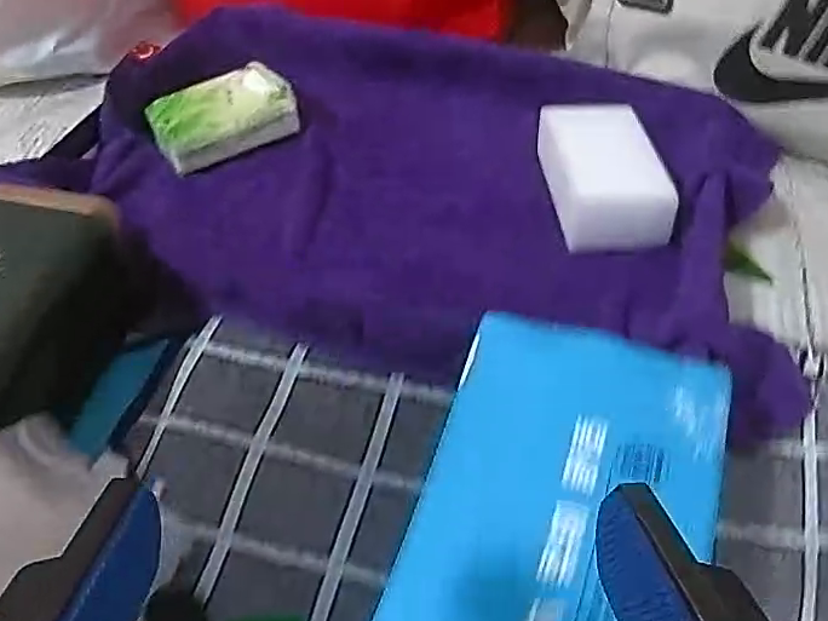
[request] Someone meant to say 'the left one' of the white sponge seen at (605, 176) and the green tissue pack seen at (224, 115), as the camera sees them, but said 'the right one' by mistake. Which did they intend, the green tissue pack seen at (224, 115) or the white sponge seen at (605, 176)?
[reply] the green tissue pack
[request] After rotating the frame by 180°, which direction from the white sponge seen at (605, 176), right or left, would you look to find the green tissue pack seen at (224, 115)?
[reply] right
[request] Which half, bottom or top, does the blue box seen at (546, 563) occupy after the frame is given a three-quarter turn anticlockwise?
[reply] bottom
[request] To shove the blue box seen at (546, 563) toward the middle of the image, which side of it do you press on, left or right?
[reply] right
